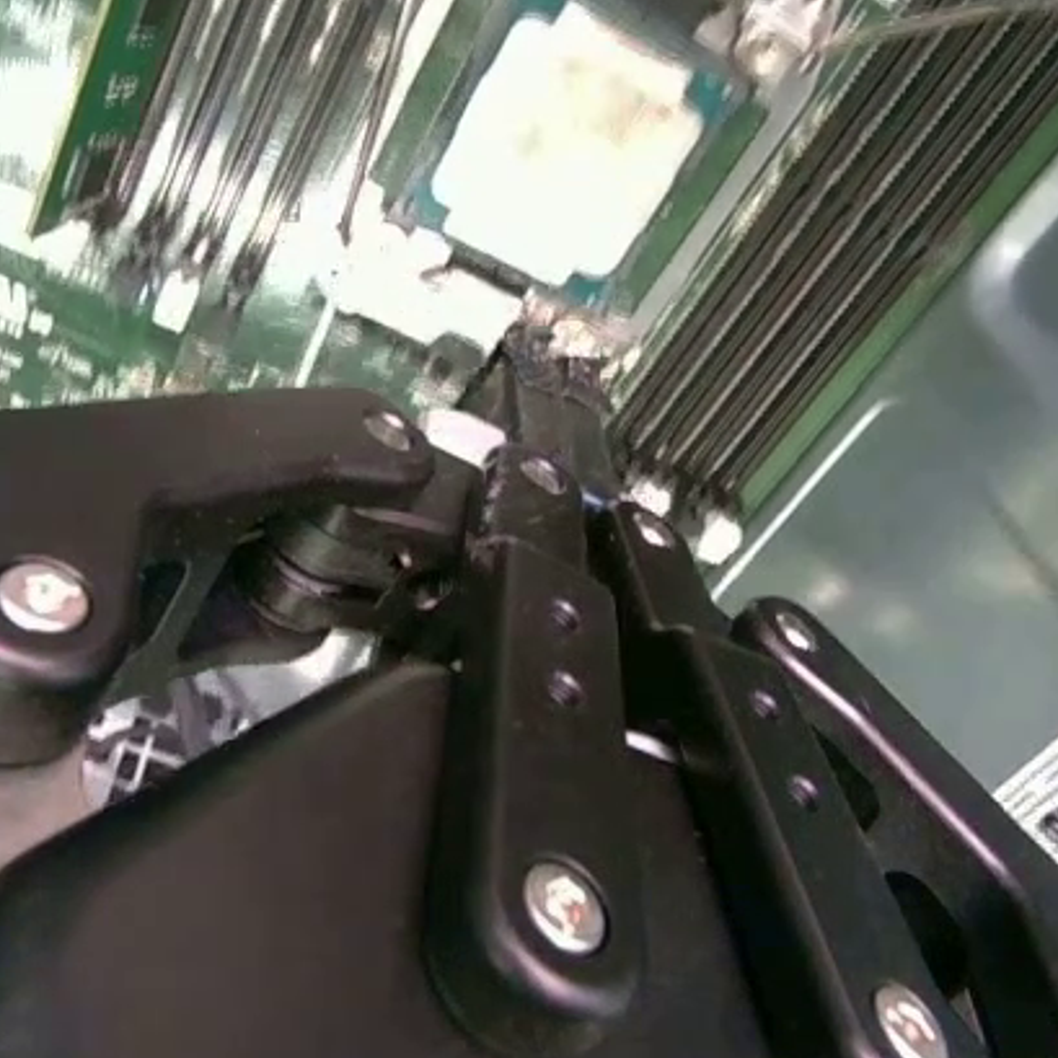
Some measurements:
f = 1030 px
- What's the actual width across the cpu?
- 43 mm.
- How far into the scene is the cpu, counting from the camera?
- 198 mm.
- Can you estimate how far the thin lever rod near (999, 1) is from the cpu near (575, 109)?
- 82 mm.
- How far off is the thin lever rod from whoever took this picture?
- 192 mm.
